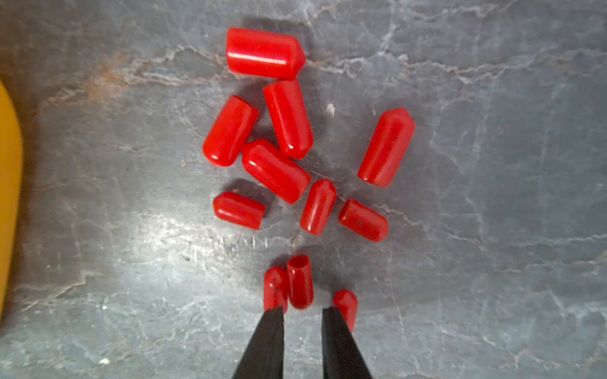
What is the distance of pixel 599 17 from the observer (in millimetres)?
84

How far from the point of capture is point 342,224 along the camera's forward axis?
0.099 m

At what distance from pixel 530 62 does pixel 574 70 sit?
0.015 m

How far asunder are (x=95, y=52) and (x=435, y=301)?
154 mm

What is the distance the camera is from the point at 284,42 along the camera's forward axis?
0.258ft

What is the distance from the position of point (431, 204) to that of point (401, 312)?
0.045m

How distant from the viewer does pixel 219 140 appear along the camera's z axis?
86 mm

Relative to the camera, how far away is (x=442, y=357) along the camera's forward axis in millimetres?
121

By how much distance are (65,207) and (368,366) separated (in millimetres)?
139

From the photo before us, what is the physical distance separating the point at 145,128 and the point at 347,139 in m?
0.073

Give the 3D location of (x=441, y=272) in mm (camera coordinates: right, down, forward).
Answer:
(56, 31, 110)

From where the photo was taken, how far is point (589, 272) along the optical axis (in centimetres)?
10.9

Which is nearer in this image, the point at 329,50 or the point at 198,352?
the point at 329,50

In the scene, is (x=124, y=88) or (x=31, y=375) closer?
(x=124, y=88)

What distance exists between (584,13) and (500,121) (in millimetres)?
38

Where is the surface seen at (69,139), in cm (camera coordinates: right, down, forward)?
(-8.5, -1.7, 9.6)

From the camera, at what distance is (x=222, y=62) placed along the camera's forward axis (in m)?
0.089

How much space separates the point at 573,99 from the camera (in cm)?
9.1

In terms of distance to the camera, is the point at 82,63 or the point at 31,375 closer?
the point at 82,63

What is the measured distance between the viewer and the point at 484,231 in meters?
0.105

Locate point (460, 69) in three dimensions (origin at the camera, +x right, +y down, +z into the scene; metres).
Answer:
(0.053, -0.038, 0.089)
